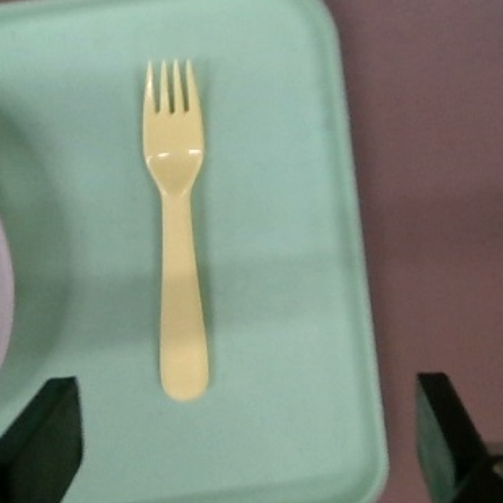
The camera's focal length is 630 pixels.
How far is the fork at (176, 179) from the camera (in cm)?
29.5
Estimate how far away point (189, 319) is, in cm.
28.7
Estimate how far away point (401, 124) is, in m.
0.27
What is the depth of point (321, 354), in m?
0.30
